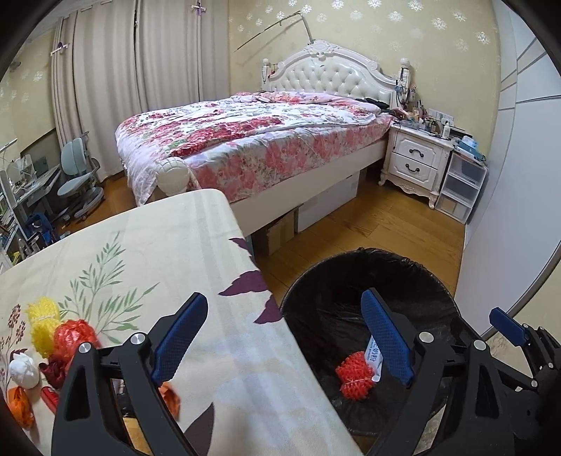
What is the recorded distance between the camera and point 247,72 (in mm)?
2542

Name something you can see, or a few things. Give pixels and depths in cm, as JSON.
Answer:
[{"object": "floral tablecloth", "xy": [140, 246], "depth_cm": 24.3}]

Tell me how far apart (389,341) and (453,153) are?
1.759m

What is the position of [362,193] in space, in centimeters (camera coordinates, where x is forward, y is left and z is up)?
(160.8, -64.4, 34.1)

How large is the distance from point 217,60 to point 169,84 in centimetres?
80.4

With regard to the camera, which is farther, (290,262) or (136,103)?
(136,103)

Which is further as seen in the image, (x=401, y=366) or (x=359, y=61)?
(x=359, y=61)

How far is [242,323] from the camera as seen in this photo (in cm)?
17.3

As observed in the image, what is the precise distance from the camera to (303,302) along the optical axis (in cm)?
29.1

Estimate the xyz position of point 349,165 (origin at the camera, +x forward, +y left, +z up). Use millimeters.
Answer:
(1218, -414, 427)

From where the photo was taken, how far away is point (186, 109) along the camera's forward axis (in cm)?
165.6

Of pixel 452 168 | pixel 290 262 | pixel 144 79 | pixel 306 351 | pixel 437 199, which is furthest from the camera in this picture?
pixel 144 79

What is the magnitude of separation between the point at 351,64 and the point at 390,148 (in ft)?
3.373

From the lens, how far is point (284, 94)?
1567mm

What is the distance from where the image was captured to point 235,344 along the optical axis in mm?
158

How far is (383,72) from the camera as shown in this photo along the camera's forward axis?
1.452 m

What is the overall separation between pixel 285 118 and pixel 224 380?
95.0 cm

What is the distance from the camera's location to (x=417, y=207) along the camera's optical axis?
57.94 inches
